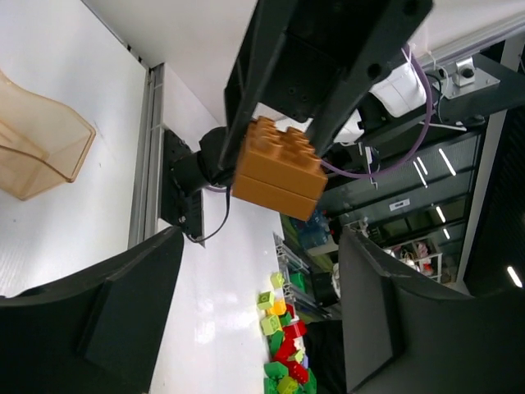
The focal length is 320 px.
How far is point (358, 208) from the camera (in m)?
4.647
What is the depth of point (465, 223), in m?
4.496
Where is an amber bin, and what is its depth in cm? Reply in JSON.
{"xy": [46, 139], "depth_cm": 34.1}
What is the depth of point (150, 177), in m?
0.501
